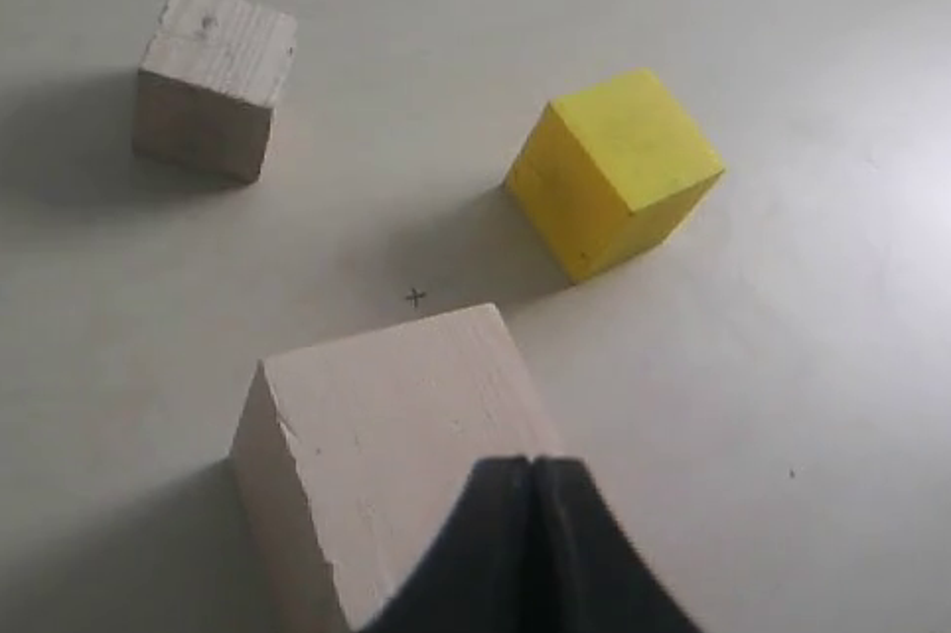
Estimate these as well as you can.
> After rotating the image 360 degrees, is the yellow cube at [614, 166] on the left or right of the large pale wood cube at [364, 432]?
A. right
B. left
A
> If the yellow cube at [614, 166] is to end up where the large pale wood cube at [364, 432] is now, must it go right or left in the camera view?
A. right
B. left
B
